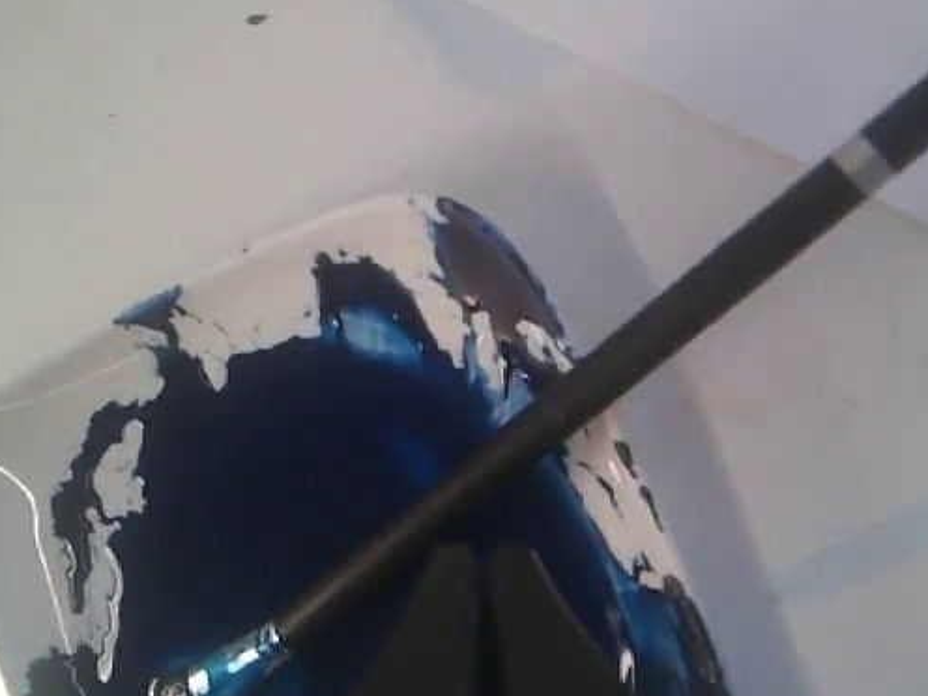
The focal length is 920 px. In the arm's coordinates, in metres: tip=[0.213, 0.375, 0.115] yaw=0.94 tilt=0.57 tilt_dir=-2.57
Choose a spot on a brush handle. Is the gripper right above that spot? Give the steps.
Brush handle: pixel (653, 320)
Going straight down, the gripper lands at: (704, 460)
Offset right in the image ≈ -0.003 m
Offset up in the image ≈ 0.034 m
Image right, in the arm's axes = (cos(yaw), sin(yaw)) = (cos(0.94), sin(0.94)) = (0.590, 0.808)
Image up, in the arm's axes = (-sin(yaw), cos(yaw)) = (-0.808, 0.590)
Move = offset right · image right + offset up · image up = -0.003 · (0.590, 0.808) + 0.034 · (-0.808, 0.590) = (-0.029, 0.018) m
New position = tip + move = (0.213, 0.375) + (-0.029, 0.018) = (0.184, 0.393) m
Length of the move = √((-0.029)² + 0.018²) = 0.034 m
Lined up (within 0.02 m)? 0.034 ≥ 0.02, so no
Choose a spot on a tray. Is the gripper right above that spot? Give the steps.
Tray: pixel (2, 472)
Going straight down, the gripper lands at: (704, 460)
Offset right in the image ≈ -0.225 m
Offset up in the image ≈ -0.032 m
Image right, in the arm's axes = (cos(yaw), sin(yaw)) = (cos(0.94), sin(0.94)) = (0.590, 0.808)
Image up, in the arm's axes = (-sin(yaw), cos(yaw)) = (-0.808, 0.590)
Move = offset right · image right + offset up · image up = -0.225 · (0.590, 0.808) + (-0.032) · (-0.808, 0.590) = (-0.107, -0.201) m
New position = tip + move = (0.213, 0.375) + (-0.107, -0.201) = (0.106, 0.174) m
Length of the move = √((-0.107)² + (-0.201)²) = 0.228 m
Lined up (within 0.02 m)? 0.228 ≥ 0.02, so no
